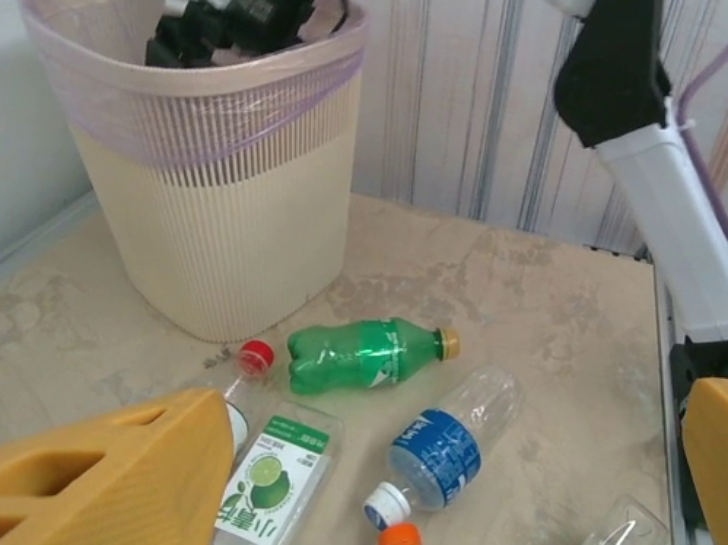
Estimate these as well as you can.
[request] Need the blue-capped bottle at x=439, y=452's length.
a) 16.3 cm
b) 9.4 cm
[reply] a)
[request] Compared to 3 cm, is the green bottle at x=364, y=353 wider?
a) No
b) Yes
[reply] b)
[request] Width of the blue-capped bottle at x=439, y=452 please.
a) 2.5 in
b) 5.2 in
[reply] a)
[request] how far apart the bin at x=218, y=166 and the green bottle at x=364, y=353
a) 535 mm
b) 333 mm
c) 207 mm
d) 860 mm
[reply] c)
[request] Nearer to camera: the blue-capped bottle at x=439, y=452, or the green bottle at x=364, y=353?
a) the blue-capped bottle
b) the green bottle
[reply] a)
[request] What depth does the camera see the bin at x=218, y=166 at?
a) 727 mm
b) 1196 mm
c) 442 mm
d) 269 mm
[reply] c)
